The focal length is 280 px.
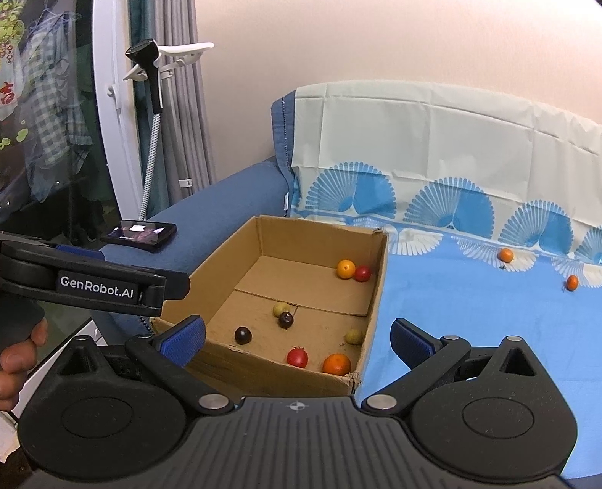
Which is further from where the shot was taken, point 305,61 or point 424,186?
point 305,61

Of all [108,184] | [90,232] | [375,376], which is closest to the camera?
[375,376]

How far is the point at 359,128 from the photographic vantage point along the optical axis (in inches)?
29.87

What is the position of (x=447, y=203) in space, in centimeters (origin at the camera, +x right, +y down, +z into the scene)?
(41.1, -11.8, 72.1)

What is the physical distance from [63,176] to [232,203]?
129.2cm

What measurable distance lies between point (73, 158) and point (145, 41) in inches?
42.59

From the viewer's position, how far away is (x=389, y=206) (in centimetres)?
78.7

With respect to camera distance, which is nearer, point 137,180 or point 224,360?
point 224,360

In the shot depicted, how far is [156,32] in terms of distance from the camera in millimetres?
746

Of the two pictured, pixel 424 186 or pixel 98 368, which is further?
pixel 424 186

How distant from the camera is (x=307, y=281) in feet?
1.896

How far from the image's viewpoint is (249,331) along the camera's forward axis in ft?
1.432

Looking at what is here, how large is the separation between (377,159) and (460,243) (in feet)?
1.084

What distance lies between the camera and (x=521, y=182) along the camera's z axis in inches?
24.26

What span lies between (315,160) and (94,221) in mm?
1723

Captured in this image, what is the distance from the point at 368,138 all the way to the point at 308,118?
0.194 metres

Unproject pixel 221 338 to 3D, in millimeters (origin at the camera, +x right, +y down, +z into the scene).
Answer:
(-132, 156, 444)

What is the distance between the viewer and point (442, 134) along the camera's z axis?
675 mm

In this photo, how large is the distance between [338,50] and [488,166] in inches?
24.20

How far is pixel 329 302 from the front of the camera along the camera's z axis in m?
0.521

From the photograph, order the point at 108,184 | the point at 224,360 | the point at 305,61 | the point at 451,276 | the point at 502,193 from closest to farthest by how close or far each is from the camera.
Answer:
1. the point at 224,360
2. the point at 451,276
3. the point at 502,193
4. the point at 305,61
5. the point at 108,184

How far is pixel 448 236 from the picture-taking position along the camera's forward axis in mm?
730

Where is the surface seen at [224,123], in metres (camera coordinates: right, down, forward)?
(-0.328, -0.520, 1.120)
